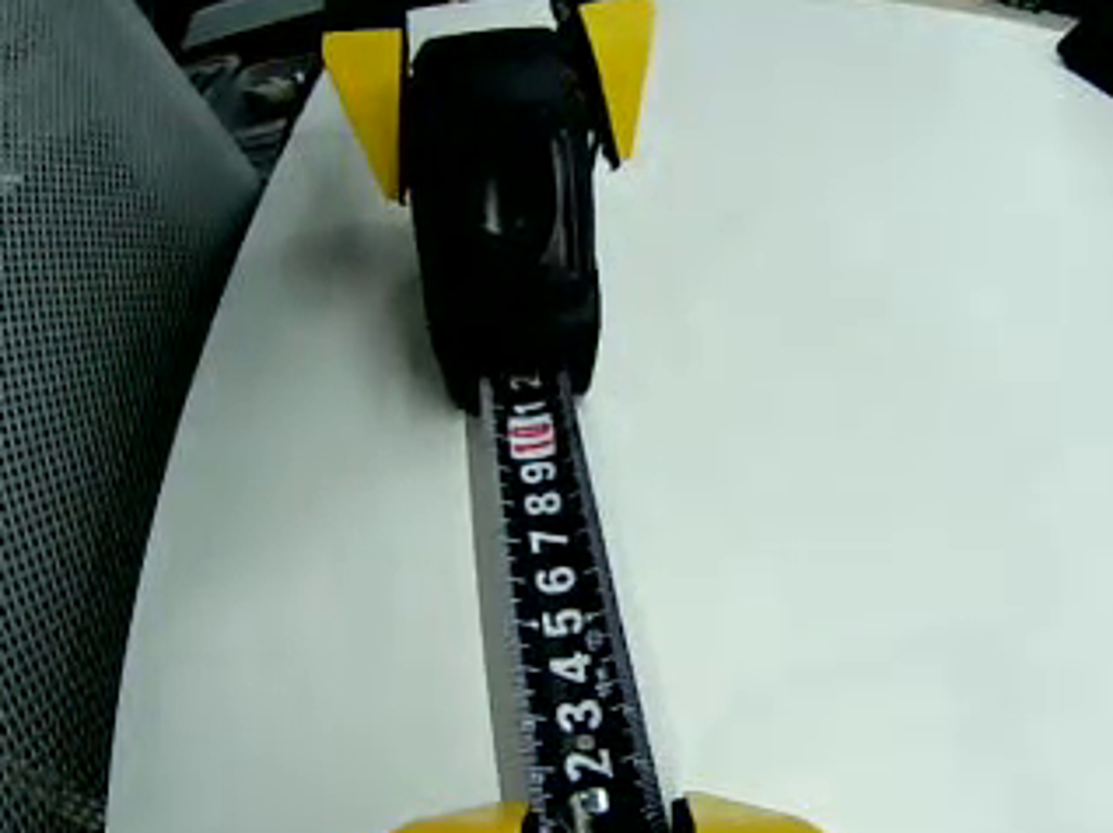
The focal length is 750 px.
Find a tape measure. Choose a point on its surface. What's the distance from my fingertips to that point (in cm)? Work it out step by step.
Where the fingertips would meet: at (607, 797), depth ~ 12.5 cm
Tape measure: at (593, 771), depth ~ 12.6 cm
Forward = object depth - fingertip depth = 12.6 - 12.5 = 0.1 cm
Right of the fingertips ~ -0.3 cm
Down from the fingertips ~ -0.5 cm
Total distance = sqrt(forward**2 + right**2 + down**2) = sqrt(0.1**2 + (-0.3)**2 + (-0.5)**2) = 0.6 cm
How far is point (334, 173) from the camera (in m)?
0.291
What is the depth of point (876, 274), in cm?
23.6
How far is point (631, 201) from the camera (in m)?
0.266
